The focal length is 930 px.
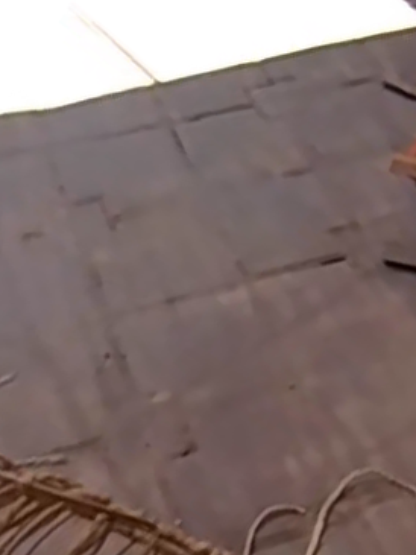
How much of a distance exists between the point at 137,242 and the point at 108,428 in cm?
36.1

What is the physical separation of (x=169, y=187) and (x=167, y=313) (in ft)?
0.926

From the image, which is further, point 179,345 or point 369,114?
point 369,114

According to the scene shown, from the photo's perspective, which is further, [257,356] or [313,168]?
[313,168]

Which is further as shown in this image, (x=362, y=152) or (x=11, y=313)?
(x=362, y=152)

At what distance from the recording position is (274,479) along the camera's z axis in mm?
1113

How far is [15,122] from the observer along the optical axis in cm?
170.1

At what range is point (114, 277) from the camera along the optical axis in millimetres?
1393

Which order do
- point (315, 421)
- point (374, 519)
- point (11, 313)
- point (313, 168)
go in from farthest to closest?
1. point (313, 168)
2. point (11, 313)
3. point (315, 421)
4. point (374, 519)

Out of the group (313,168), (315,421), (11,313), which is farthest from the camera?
(313,168)

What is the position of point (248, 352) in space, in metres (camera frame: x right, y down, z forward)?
(0.056, 0.103, 1.279)

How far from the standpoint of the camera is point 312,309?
1330mm

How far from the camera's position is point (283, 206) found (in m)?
1.487

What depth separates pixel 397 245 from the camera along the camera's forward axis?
4.596 feet

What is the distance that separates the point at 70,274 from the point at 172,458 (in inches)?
15.13

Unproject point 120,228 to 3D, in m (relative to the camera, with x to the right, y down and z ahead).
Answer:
(-0.133, -0.073, 1.468)

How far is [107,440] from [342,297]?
41.1 centimetres

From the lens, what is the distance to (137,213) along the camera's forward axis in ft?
4.914

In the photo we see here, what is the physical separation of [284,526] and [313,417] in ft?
0.613

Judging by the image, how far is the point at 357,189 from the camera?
1.510m

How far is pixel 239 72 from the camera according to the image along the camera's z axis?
1775 mm

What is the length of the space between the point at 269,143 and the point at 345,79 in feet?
0.869

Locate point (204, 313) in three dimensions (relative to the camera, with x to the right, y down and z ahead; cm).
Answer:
(-0.5, 5.3, 133.1)
